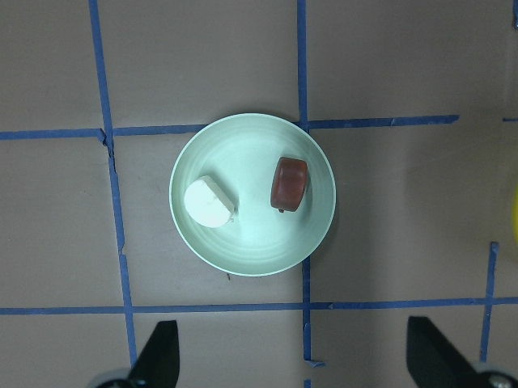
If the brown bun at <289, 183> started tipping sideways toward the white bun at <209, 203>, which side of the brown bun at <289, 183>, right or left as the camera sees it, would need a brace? Left
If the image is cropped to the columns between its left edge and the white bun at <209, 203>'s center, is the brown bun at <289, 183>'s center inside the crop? No
